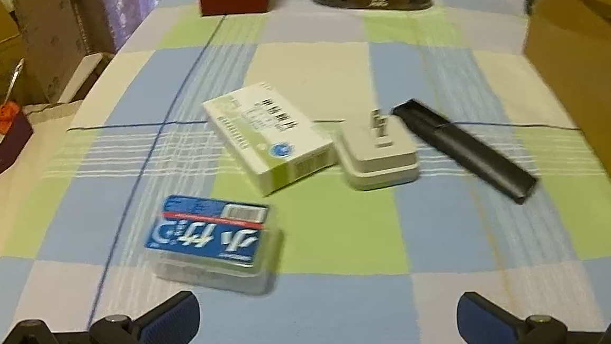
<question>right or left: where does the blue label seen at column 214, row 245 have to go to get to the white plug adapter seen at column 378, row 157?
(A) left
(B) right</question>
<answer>B</answer>
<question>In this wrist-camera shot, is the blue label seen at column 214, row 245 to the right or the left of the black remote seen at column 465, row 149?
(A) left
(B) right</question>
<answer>A</answer>
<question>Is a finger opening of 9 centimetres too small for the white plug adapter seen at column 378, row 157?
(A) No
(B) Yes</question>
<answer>A</answer>
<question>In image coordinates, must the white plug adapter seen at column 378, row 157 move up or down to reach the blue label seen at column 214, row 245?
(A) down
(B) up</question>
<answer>A</answer>
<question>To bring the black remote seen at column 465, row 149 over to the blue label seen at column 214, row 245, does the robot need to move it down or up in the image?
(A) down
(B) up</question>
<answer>A</answer>
